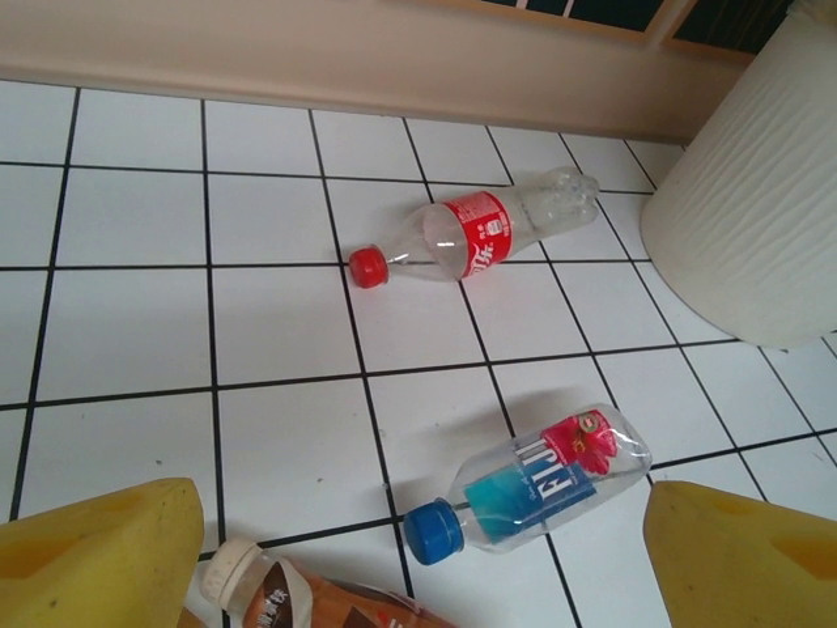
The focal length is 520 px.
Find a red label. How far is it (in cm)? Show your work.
Position in the image: (484, 216)
Endpoints: (472, 194), (490, 265)
Size in pixels = √((490 - 472)² + (265 - 194)²) = 73 px
Actual size ≈ 5.9 cm
Depth = focal length · actual size / size in pixels = 520 · 5.9 / 73 = 42.0 cm
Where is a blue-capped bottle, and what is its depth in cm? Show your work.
Position in the image: (525, 487)
Endpoints: (503, 445), (546, 533)
Size in pixels = √((546 - 503)² + (533 - 445)²) = 98 px
Actual size ≈ 5.6 cm
Depth = focal length · actual size / size in pixels = 520 · 5.6 / 98 = 29.7 cm
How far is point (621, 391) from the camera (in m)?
0.425
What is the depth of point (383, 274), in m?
0.388
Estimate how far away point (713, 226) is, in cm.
46.0
